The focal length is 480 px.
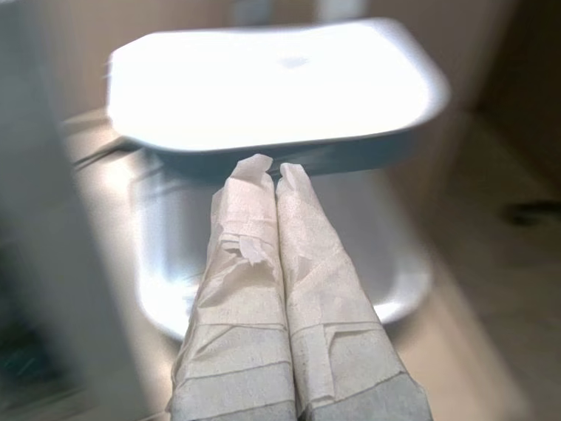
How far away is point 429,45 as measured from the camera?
1022mm

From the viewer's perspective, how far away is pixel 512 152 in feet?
7.76

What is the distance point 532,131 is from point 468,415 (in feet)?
6.76

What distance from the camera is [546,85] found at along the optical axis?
7.168ft

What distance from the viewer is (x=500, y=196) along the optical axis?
2154 mm

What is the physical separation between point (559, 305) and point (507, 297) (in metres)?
0.18

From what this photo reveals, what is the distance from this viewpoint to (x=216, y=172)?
1.593 feet

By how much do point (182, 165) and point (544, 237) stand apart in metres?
1.90

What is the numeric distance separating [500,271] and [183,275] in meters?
1.59

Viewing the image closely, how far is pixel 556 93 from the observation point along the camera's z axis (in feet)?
7.05

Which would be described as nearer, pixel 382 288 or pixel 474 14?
pixel 382 288

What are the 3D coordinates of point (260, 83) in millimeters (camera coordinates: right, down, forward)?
(-25, -147, 564)

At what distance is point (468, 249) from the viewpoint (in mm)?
1931

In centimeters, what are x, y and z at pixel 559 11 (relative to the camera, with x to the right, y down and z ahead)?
(110.3, -79.1, 206.6)

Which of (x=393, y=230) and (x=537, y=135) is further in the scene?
(x=537, y=135)

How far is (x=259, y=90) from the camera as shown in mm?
553

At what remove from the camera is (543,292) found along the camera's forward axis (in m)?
1.81

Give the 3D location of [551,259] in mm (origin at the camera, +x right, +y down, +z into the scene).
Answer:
(1008, 186, 1921)

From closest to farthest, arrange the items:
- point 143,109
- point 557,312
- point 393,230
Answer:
point 143,109, point 393,230, point 557,312

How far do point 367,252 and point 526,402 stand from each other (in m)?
1.16

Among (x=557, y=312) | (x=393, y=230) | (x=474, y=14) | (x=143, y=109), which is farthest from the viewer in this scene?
(x=557, y=312)

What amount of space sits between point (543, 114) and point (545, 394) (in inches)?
48.63

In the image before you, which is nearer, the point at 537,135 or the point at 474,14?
the point at 474,14
